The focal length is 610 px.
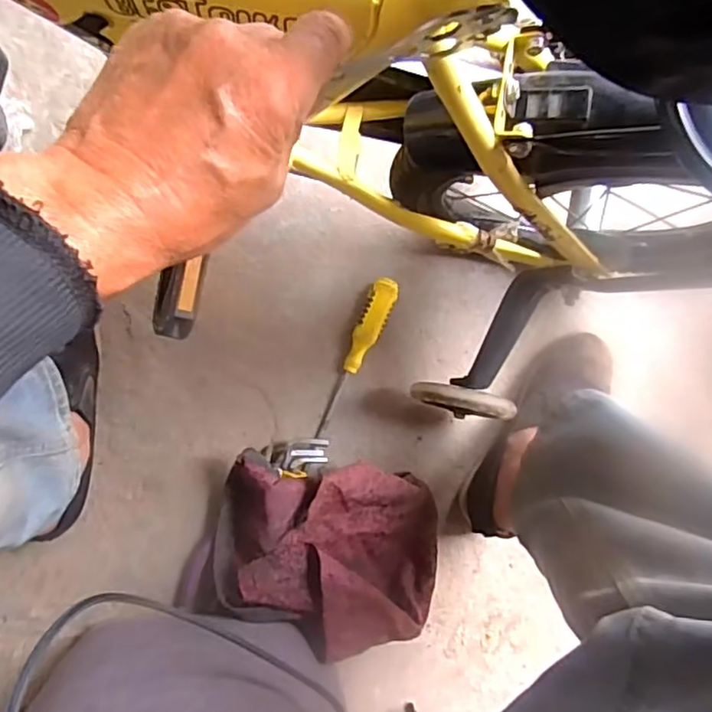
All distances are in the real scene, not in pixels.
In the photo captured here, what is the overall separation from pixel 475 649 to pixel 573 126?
62.0 cm

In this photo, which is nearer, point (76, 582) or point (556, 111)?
point (556, 111)

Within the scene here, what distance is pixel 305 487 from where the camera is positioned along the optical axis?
61.8cm

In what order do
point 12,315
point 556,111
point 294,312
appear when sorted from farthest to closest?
point 294,312
point 556,111
point 12,315

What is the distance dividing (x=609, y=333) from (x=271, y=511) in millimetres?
451

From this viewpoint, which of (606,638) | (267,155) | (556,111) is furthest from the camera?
(556,111)

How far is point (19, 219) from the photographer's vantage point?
184 millimetres

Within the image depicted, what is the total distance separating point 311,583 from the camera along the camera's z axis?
0.62m

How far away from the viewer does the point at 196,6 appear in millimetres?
287

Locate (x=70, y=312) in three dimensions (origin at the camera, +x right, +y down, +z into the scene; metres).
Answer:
(-0.093, -0.014, 0.198)

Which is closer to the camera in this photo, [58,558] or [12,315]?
[12,315]

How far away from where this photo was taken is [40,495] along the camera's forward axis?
49.1 cm

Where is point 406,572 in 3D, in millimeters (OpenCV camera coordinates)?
(54, 235, 660)

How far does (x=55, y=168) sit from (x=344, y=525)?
505mm

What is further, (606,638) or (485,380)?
(485,380)

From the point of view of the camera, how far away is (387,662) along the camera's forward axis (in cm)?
71.9

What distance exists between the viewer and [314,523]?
63.0cm

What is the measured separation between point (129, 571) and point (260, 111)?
0.59 m

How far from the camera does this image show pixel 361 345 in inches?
26.13

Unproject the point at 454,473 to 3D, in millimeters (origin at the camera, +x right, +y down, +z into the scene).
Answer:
(115, 138, 713)

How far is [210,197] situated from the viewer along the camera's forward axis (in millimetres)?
218

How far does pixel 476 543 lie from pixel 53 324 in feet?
2.07

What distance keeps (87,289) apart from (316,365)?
484mm
